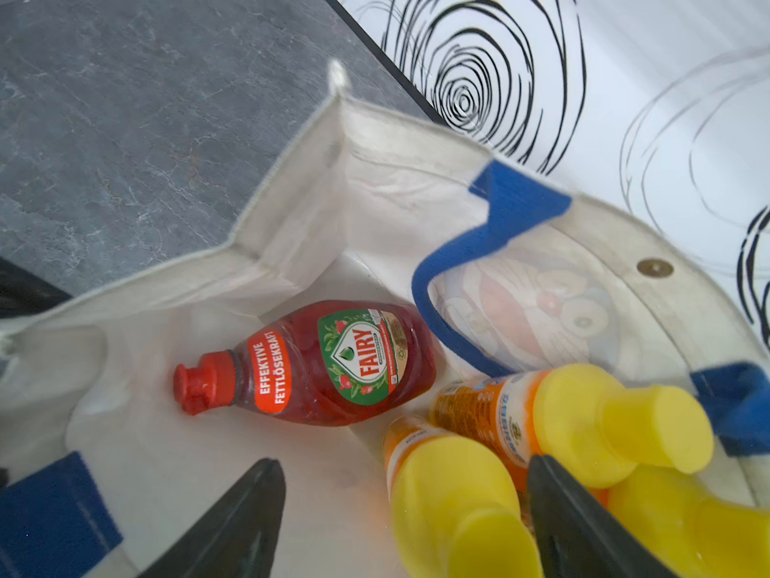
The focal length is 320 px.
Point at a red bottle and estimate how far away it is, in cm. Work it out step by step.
Location: (338, 362)
Edges: (199, 363), (434, 363)
Span in pixels = 434 − 199 = 235 px
True span ≈ 18.2 cm
Depth = focal length × true span ÷ span in pixels = 320 × 18.2 ÷ 235 = 24.8 cm
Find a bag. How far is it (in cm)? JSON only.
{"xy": [460, 251], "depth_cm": 18.7}
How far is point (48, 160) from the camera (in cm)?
32.5
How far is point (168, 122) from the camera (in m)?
0.367
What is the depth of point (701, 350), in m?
0.156
